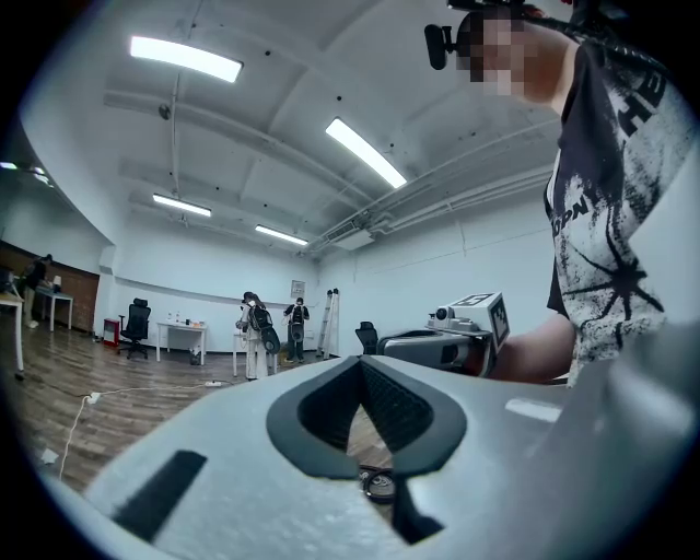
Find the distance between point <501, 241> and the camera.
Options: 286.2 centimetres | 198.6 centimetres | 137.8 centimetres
198.6 centimetres
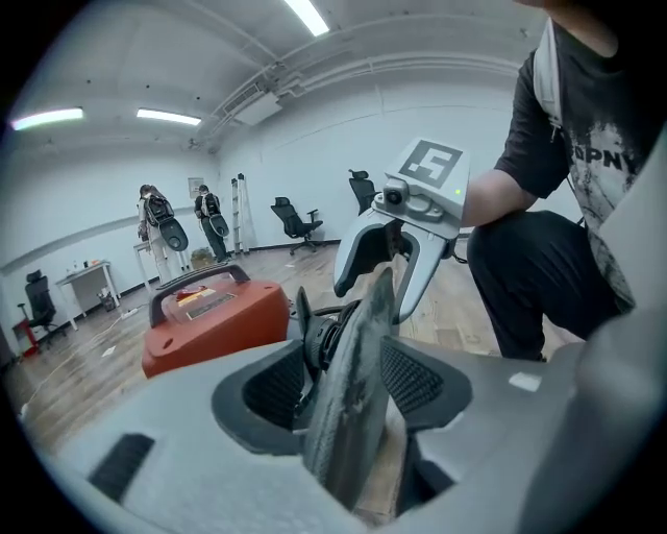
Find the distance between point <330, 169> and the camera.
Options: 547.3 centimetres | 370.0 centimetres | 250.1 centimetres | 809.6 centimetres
250.1 centimetres
